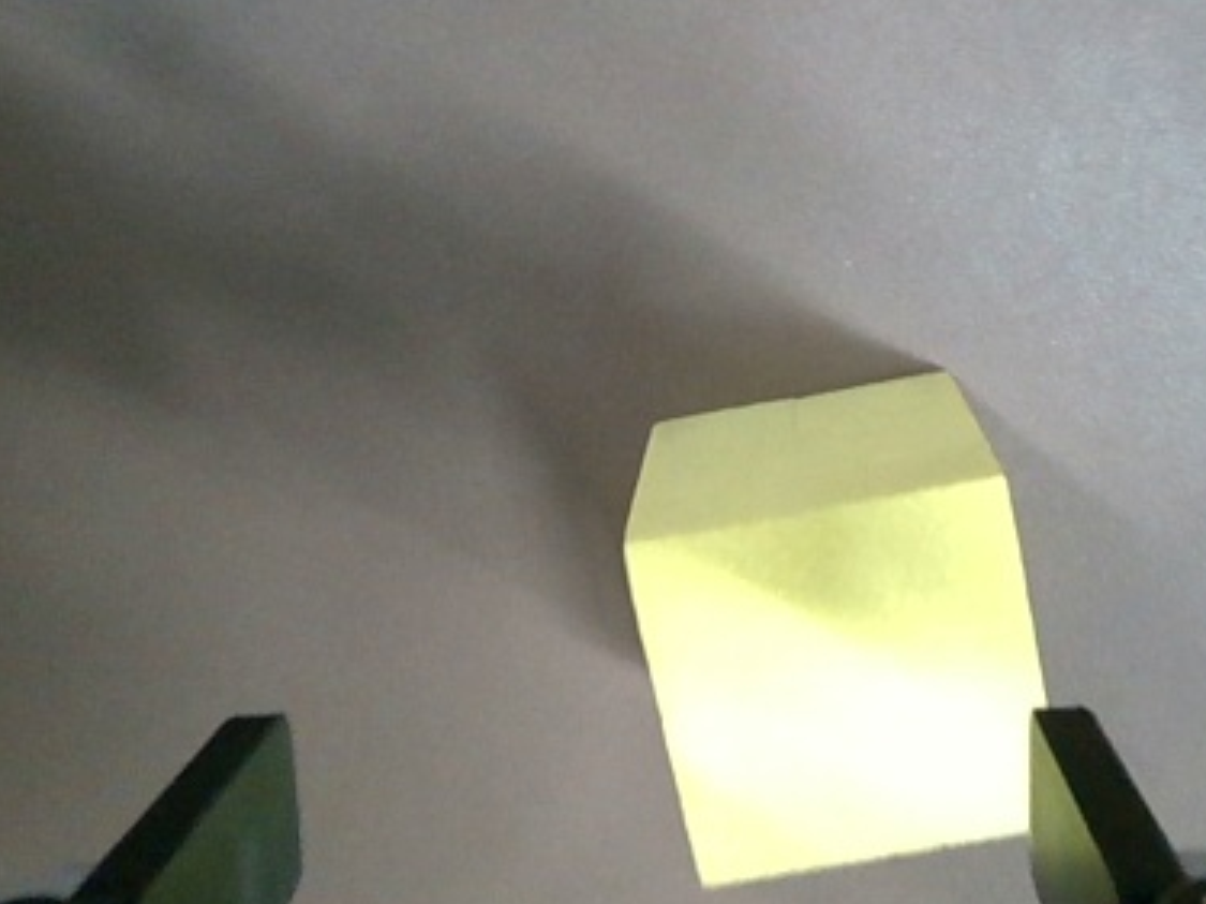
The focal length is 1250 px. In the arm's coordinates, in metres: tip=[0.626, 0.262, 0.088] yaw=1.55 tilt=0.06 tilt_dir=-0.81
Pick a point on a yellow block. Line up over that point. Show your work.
Yellow block: pixel (834, 661)
Where the gripper would land: (683, 631)
Gap right in the picture ≈ 0.023 m
Gap up in the picture ≈ -0.005 m
Picture right, in the arm's axes = (cos(yaw), sin(yaw)) = (cos(1.55), sin(1.55)) = (0.021, 1.000)
Picture up, in the arm's axes = (-sin(yaw), cos(yaw)) = (-1.000, 0.021)
Move = gap right × picture right + gap up × picture up = 0.023 × (0.021, 1.000) + (-0.005) × (-1.000, 0.021) = (0.005, 0.023) m
Target = tip + move = (0.626, 0.262) + (0.005, 0.023) = (0.631, 0.285) m
Distance to move = √(0.005² + 0.023²) = 0.024 m
Lined up before moving (within 0.02 m)? 0.024 ≥ 0.02, so no
